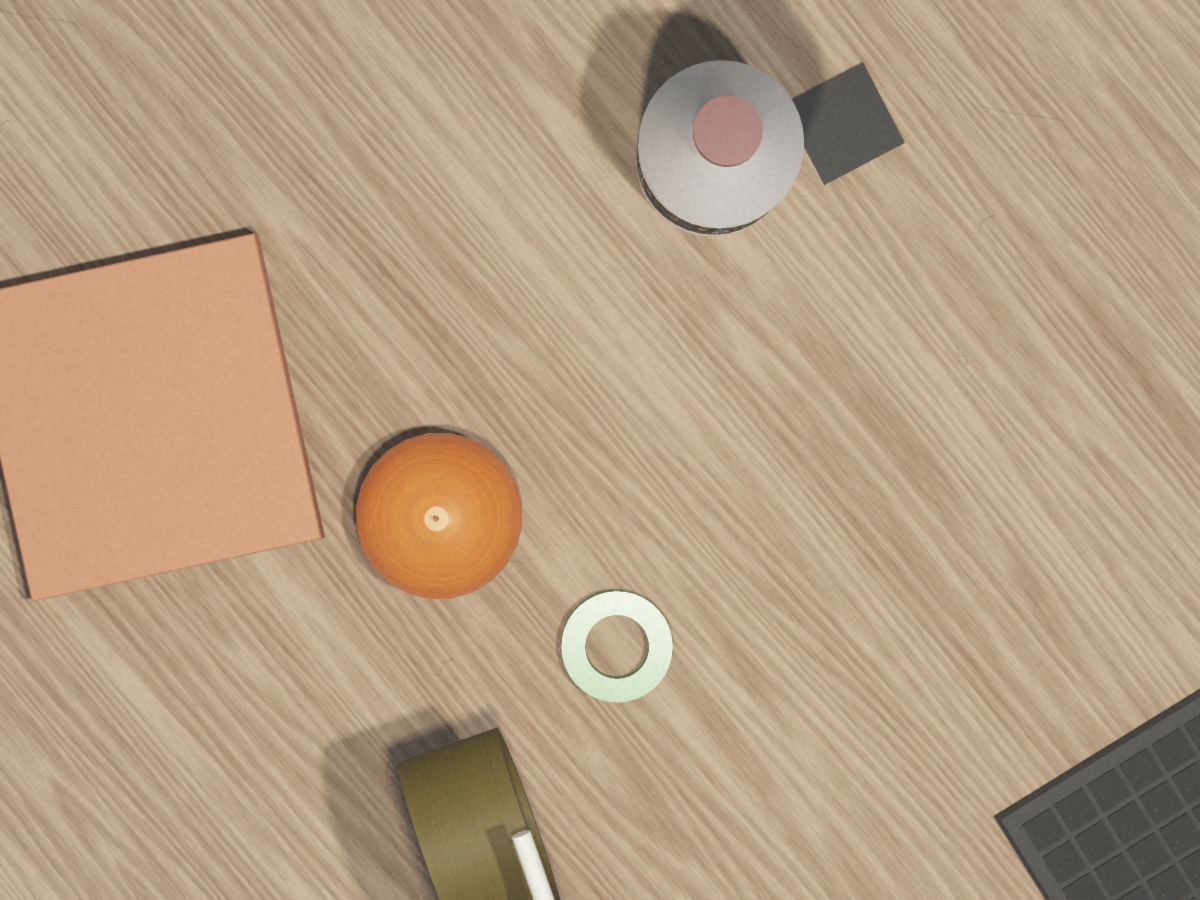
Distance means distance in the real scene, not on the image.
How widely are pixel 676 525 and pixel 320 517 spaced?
0.586 feet

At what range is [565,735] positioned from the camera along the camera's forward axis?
219.3cm

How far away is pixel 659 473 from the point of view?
7.186 feet

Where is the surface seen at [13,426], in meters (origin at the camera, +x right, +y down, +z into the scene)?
(-0.291, -0.012, 2.163)

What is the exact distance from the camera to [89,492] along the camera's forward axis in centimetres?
216.3

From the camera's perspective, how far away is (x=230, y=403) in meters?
2.162

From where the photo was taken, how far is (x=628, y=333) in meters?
2.189

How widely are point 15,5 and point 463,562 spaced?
364 mm

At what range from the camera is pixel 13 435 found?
2.163 metres

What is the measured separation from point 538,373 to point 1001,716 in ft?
0.950

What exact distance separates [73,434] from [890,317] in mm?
412

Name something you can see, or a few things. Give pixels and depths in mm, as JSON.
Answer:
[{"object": "tile", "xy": [845, 124], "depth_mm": 2183}]

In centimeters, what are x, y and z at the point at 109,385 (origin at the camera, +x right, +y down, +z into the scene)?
(-24.3, -3.2, 216.2)

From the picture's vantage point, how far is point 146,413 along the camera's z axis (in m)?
2.162

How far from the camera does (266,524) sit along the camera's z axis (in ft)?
7.098
